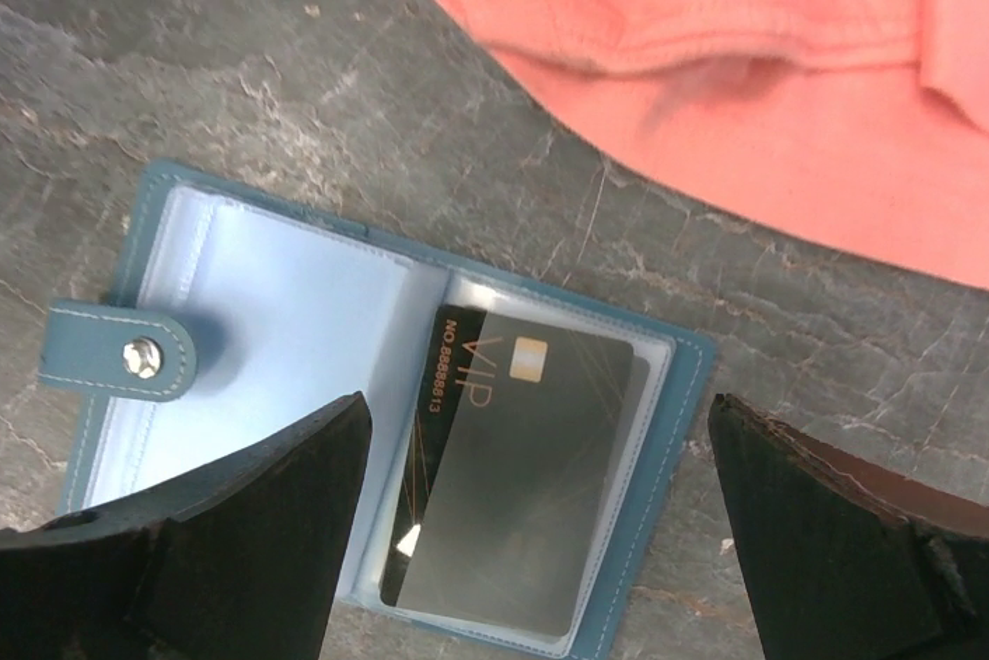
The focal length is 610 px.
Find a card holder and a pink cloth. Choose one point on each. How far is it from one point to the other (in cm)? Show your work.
Card holder: pixel (286, 308), depth ≈ 15.5 cm
Pink cloth: pixel (912, 129), depth ≈ 16.7 cm
Gap across the image ≈ 17.6 cm
Depth gap = 16.7 - 15.5 = 1.2 cm
Straight-line distance = √(gap across the image² + depth gap²) = √(17.6² + 1.2²) = 17.6 cm
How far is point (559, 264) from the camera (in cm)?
16.8
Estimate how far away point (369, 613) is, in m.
0.176
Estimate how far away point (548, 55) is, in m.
0.149
